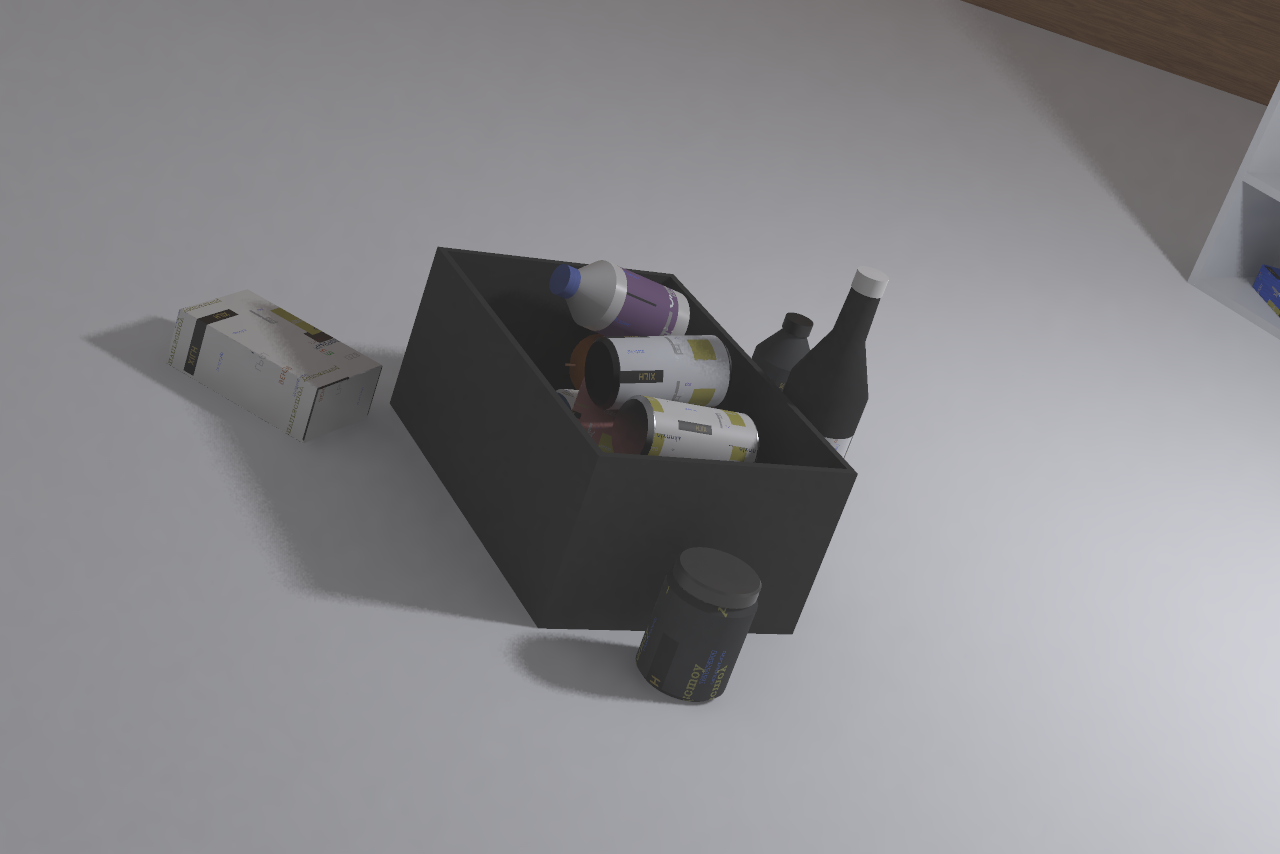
Does the camera see the jar at (699, 624) from a shorter distance than the bottle at (620, 301)? Write 1 for yes and 0 for no. -> 1
Compare the spot at pixel (28, 109) with the can at (658, 369): which one is closer to the camera? Use a full sentence. -> Measured from the camera, the closer of the spot at pixel (28, 109) and the can at (658, 369) is the can at (658, 369).
Tell me if the spot at pixel (554, 722) is farther away than the spot at pixel (1088, 149). Write 1 for yes and 0 for no. -> 0
is the camera less than 0.7 m away from the spot at pixel (319, 726)
Write 1 for yes and 0 for no. -> 0
What's the distance from my viewpoint to the spot at pixel (1255, 177), in meters? Round it. Use a full sentence. -> The distance between the lens and the spot at pixel (1255, 177) is 3.3 m.
Estimate the true distance between the jar at (699, 624) and the spot at pixel (793, 344). (in meters) Round it. Use a full sentence. -> The segment joining the jar at (699, 624) and the spot at pixel (793, 344) has a length of 0.5 m.
What depth does the camera see the spot at pixel (1069, 683) at, in meters? Round it. Use a full sentence. -> The range from the camera to the spot at pixel (1069, 683) is 2.2 m.
What is the distance between the camera and the spot at pixel (793, 344), in meters? Round it. Use a full sentence. -> The spot at pixel (793, 344) has a depth from the camera of 2.4 m.
